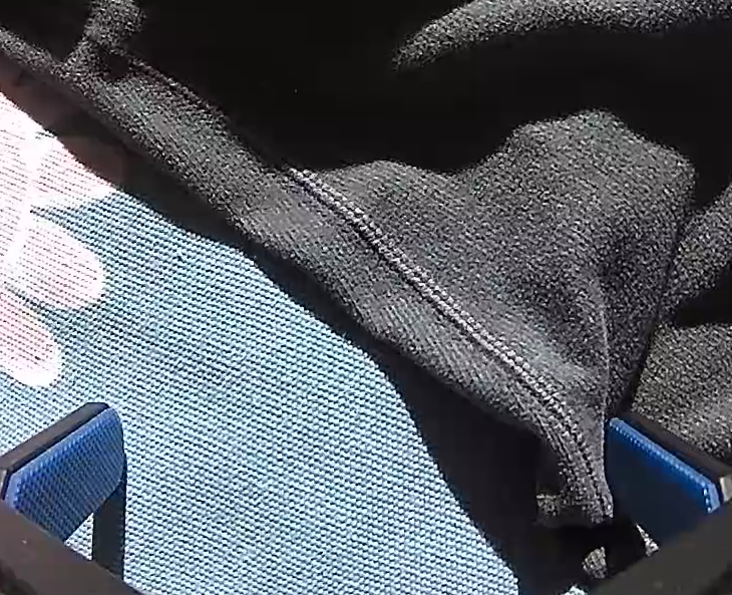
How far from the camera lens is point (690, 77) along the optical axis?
0.411 ft

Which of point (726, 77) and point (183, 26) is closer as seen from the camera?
point (726, 77)

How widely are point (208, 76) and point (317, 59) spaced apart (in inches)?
0.94

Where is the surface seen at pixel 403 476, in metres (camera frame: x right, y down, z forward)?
(0.007, 0.034, 0.140)

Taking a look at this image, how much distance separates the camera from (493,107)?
13.6 cm

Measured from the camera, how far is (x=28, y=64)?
15.5cm

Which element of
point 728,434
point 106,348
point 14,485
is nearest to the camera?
point 14,485

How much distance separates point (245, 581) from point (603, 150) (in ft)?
0.347

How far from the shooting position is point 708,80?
0.124 metres

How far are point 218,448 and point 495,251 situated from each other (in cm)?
6.6

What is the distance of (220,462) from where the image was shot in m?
0.145

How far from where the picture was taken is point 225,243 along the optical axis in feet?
0.495

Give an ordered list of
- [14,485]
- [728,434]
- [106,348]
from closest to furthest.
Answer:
[14,485]
[728,434]
[106,348]

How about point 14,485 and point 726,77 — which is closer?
point 14,485

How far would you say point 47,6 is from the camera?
6.14 inches

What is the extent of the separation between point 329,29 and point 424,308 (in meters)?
0.060

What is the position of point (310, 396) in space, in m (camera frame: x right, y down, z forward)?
(-0.011, 0.019, 0.144)

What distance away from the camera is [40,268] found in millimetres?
155

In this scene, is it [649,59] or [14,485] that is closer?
[14,485]

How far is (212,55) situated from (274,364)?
0.217ft

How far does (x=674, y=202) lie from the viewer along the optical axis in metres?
0.123

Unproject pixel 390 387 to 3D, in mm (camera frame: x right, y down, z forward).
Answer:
(5, 17, 142)

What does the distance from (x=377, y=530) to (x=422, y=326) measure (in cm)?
4.0
